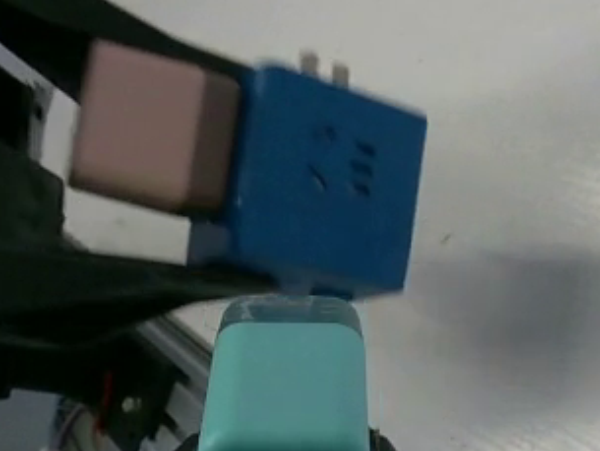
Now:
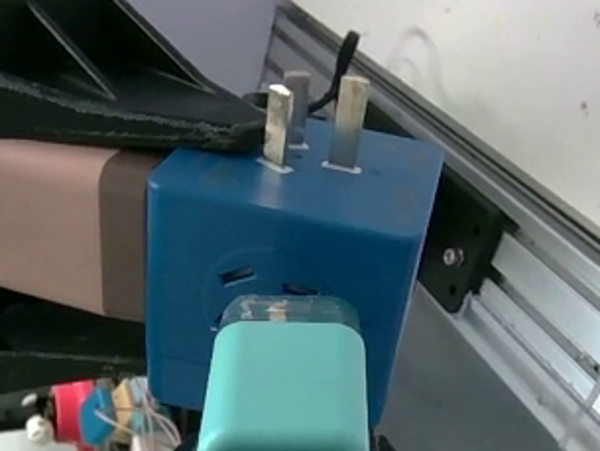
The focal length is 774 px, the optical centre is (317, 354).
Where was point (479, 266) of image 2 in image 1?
[154, 413]
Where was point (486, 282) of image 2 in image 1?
[161, 428]
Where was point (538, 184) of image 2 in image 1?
[201, 337]
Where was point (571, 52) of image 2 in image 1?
hidden
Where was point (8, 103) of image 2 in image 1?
moved
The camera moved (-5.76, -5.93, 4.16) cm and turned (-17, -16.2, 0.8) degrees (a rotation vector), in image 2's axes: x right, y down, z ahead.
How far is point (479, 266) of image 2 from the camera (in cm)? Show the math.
Same point in image 1: (154, 413)
Lens distortion: small
Without the rotation = (154, 413) rotated by (17, 16.2, -0.8) degrees = (375, 181)
Shift in x = 375 - 479 = -104 px
Pixels from centre = 375 - 317 = 58 px
Depth = (focal length * move right - pixels from centre * move ahead) / shift = (774 * (-5.76) - 58 * 4.16) / (-104) = (-4458.24 - 241.28) / (-104) = -4699.52 / (-104) = 45.2 cm
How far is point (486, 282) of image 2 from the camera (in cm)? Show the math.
Same point in image 1: (161, 428)
Lens distortion: small
Without the rotation = (161, 428) rotated by (17, 16.2, -0.8) degrees = (382, 196)
Shift in x = 382 - 486 = -104 px
Pixels from centre = 382 - 317 = 65 px
Depth = (focal length * move right - pixels from centre * move ahead) / shift = (774 * (-5.76) - 65 * 4.16) / (-104) = (-4458.24 - 270.4) / (-104) = -4728.64 / (-104) = 45.5 cm
